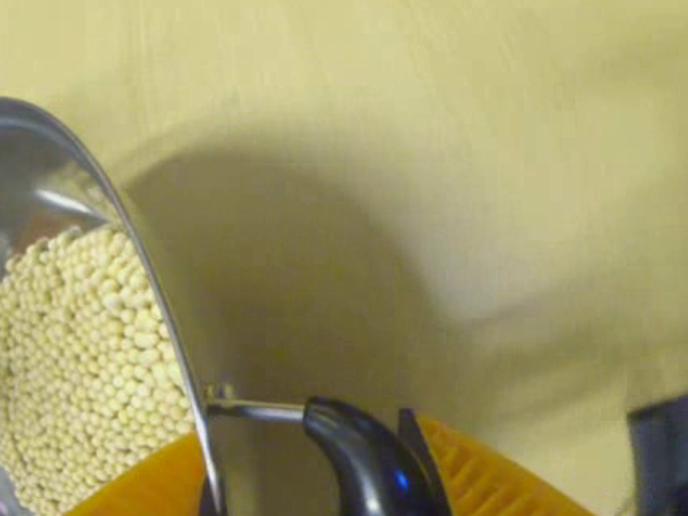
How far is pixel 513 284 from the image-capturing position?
0.23m

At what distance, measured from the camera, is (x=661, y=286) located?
0.21m

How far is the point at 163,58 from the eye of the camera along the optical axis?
30.1 cm

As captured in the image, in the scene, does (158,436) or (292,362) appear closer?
(158,436)

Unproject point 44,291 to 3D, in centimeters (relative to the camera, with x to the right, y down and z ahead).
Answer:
(-15.1, 2.2, 23.1)

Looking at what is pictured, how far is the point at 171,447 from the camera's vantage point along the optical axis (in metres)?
0.12

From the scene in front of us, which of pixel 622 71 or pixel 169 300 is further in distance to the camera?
pixel 622 71

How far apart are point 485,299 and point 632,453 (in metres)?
0.12

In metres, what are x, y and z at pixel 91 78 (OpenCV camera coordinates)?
(-0.184, -0.146, 0.323)

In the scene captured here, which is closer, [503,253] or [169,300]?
[169,300]

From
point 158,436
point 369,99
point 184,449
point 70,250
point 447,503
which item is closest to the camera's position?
point 447,503

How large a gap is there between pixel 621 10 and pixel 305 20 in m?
0.18

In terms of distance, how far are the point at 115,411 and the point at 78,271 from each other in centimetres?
7.7

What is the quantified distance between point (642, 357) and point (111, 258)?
0.815ft

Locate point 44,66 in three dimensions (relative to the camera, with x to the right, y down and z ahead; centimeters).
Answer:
(-24.6, -17.3, 34.5)

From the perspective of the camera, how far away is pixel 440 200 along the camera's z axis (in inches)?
9.58

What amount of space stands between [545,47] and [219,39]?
19.5 centimetres

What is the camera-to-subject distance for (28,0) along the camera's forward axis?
370mm

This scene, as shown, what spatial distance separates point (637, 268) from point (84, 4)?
0.44 m

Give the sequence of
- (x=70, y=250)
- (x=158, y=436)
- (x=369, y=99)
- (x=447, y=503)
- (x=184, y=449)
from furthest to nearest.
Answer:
(x=369, y=99) → (x=70, y=250) → (x=158, y=436) → (x=184, y=449) → (x=447, y=503)

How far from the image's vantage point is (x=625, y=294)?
0.700ft

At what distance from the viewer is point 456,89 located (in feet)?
0.80

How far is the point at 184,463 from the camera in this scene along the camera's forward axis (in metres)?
0.12
